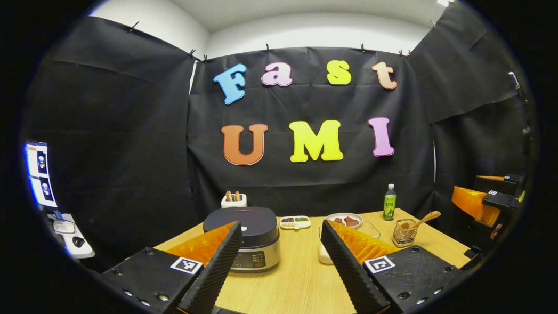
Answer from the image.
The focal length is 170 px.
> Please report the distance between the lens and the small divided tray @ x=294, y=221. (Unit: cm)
80.9 cm.
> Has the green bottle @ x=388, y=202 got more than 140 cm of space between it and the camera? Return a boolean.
False
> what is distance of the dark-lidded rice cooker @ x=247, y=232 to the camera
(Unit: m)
0.359 m.
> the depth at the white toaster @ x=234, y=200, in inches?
31.7 in.
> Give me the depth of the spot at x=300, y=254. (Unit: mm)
503 mm.
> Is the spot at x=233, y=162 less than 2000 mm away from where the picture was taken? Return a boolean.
True
